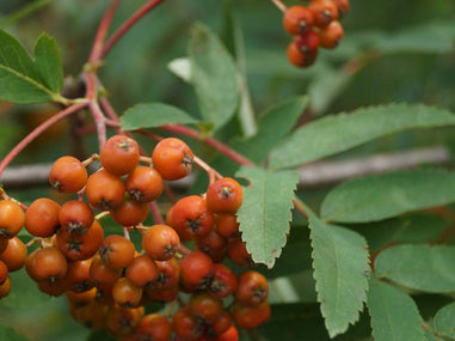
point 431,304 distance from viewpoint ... 23 centimeters
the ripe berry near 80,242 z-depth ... 21 centimeters
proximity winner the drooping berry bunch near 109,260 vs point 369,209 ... The drooping berry bunch near 109,260
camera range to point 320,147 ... 26 centimeters
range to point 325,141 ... 26 centimeters
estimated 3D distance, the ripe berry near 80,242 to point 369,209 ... 8 centimeters
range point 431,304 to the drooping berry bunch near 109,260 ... 8 centimeters
